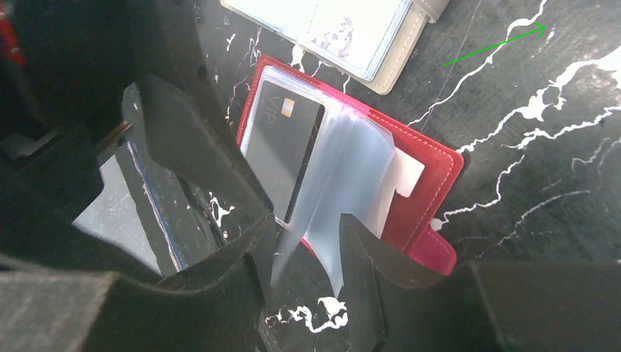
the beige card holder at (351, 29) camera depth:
17.2 cm
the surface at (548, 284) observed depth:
3.3 cm
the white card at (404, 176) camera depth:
16.1 cm
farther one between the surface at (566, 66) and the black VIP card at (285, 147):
The black VIP card at (285, 147)
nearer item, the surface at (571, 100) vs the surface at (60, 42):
The surface at (60, 42)
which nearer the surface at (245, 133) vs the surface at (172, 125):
The surface at (172, 125)
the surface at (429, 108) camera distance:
16.2 cm
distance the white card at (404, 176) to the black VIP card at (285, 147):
8.3 cm
